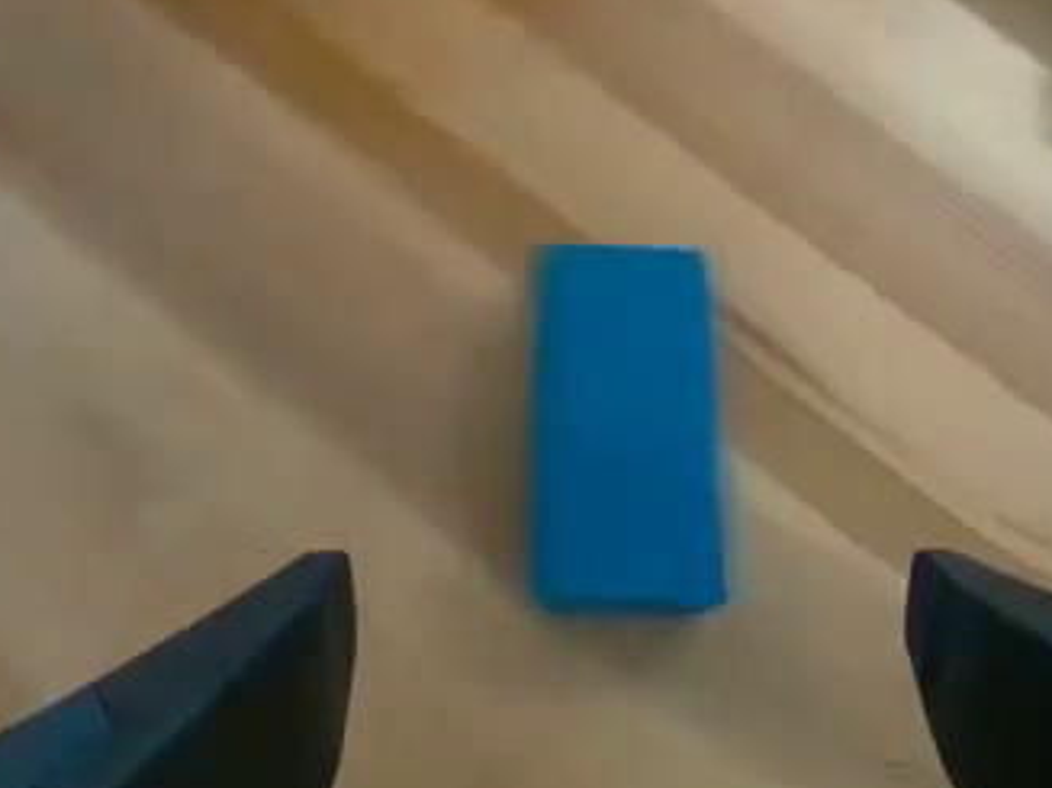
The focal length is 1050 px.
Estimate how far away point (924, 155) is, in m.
0.213
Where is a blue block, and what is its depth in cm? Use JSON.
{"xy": [625, 429], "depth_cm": 16.7}
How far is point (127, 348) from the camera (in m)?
0.173
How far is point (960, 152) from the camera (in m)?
0.215
